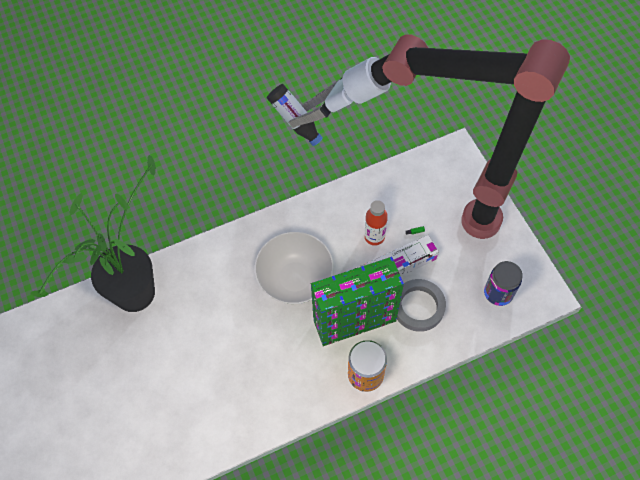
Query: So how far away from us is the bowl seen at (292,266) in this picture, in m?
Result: 1.67 m.
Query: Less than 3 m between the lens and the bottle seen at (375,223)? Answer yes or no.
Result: Yes.
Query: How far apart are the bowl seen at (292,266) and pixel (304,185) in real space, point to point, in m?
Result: 1.02 m.
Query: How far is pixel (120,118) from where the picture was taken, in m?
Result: 2.80 m.
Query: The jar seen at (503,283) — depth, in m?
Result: 1.54 m.
